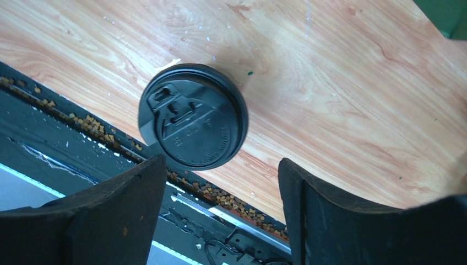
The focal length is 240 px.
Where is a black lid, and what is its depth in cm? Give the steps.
Location: (193, 113)
Edge pixels: (145, 90), (242, 143)
Size in pixels = √((242 - 145)² + (143 - 90)²) = 111 px
Physical size ≈ 8.4 cm
Depth = focal length · physical size / size in pixels = 240 · 8.4 / 111 = 18.2 cm
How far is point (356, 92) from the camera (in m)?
0.264
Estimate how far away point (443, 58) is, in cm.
24.3
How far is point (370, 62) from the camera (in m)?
0.250
